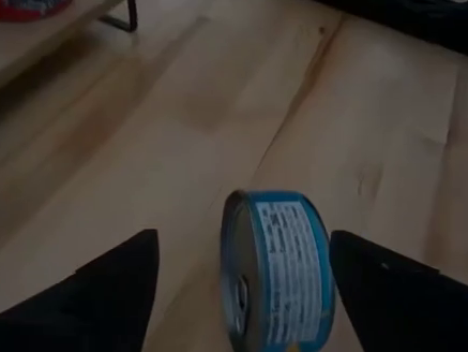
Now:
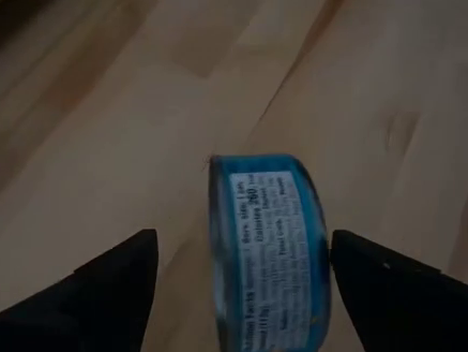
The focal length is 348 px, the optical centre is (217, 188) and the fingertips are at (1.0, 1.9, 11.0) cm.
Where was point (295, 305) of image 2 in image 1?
[309, 302]
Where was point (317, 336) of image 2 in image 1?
[324, 331]
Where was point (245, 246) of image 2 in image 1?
[272, 255]
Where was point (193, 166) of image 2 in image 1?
[201, 205]
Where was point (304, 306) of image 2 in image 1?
[316, 304]
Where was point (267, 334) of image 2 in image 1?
[288, 326]
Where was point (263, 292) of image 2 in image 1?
[287, 291]
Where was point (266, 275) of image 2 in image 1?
[288, 277]
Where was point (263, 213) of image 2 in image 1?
[284, 231]
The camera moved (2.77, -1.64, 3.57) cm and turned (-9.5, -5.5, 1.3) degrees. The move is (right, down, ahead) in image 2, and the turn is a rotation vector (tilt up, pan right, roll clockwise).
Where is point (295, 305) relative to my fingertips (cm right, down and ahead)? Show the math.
Match in image 1: (309, 302)
Lens distortion: small
Corrected for the turn = (309, 302) rotated by (9.5, 5.5, -1.3) degrees = (343, 241)
Parallax in y = 241 - 305 = -64 px
Pixels from centre = 241 - 188 = 53 px
Depth = (focal length * move down - pixels from centre * move ahead) / parallax = (348 * (-1.64) - 53 * 3.57) / (-64) = (-570.72 - 189.21) / (-64) = -759.93 / (-64) = 11.9 cm
Right of the camera = (x - centre x) * depth / focal length = (295 - 217) * 11.9 / 348 = 2.7 cm
Down from the camera = (y - centre y) * depth / focal length = (305 - 188) * 11.9 / 348 = 4.0 cm
Offset = (right, down, depth) - fingertips = (2.7, 4.0, 11.9) - (1.0, 1.9, 11.0) = (1.7, 2.1, 0.9) cm
If I closed now, would that point be between the fingertips? no
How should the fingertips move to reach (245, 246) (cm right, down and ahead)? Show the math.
Match in image 1: (272, 255)
Lens distortion: small
Corrected for the turn = (272, 255) rotated by (9.5, 5.5, -1.3) degrees = (307, 196)
Parallax in x = 307 - 245 = 62 px
Pixels from centre = 307 - 217 = 90 px
Depth = (focal length * move right - pixels from centre * move ahead) / parallax = (348 * 2.77 - 90 * 3.57) / 62 = (963.96 - 321.3) / 62 = 642.66 / 62 = 10.4 cm
Right of the camera = (x - centre x) * depth / focal length = (245 - 217) * 10.4 / 348 = 0.8 cm
Down from the camera = (y - centre y) * depth / focal length = (246 - 188) * 10.4 / 348 = 1.7 cm
Offset = (right, down, depth) - fingertips = (0.8, 1.7, 10.4) - (1.0, 1.9, 11.0) = (-0.2, -0.2, -0.6) cm
If I closed now, would that point be between the fingertips? yes
